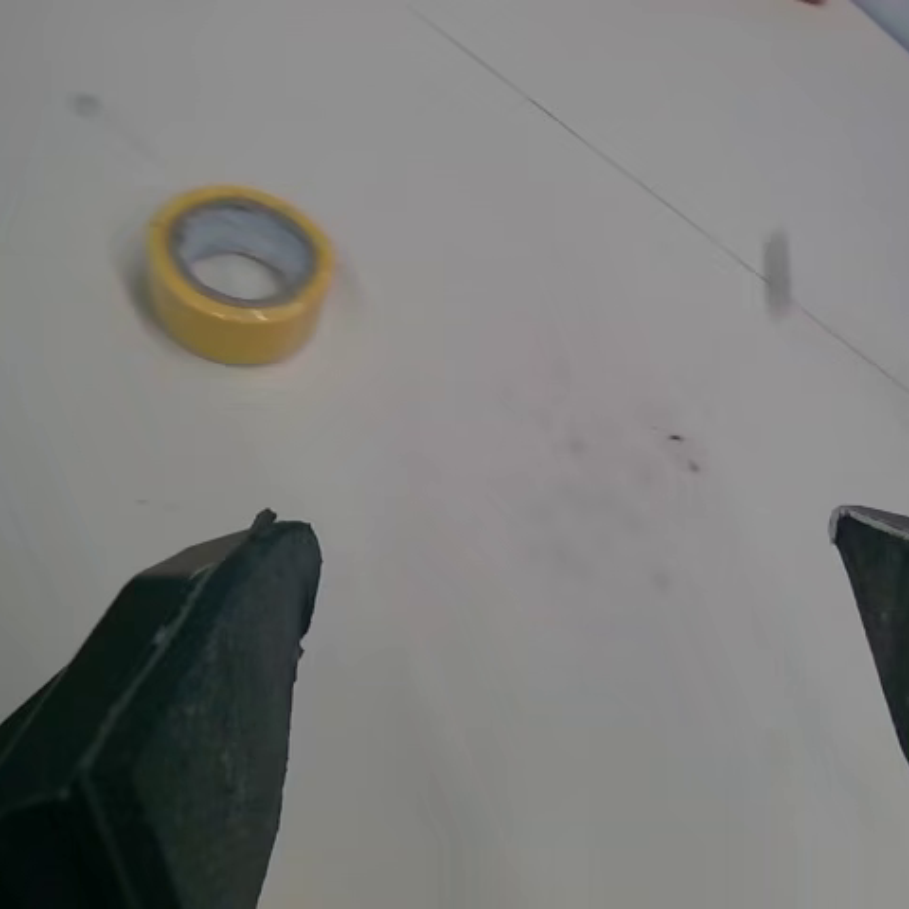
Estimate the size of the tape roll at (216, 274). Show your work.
Actual size ≈ 4.3 cm
Opposite edges: (150, 274), (330, 274)
Apparent size = 330 - 150 = 180 px
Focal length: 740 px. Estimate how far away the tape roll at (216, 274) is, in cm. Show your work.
Distance = focal length · actual size / apparent size = 740 · 4.3 / 180 = 17.7 cm
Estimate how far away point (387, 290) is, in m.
0.229
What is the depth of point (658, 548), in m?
0.229
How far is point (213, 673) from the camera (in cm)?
6.6
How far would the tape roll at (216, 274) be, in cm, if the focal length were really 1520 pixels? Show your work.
Distance = focal length · actual size / apparent size = 1520 · 4.3 / 180 = 36.3 cm
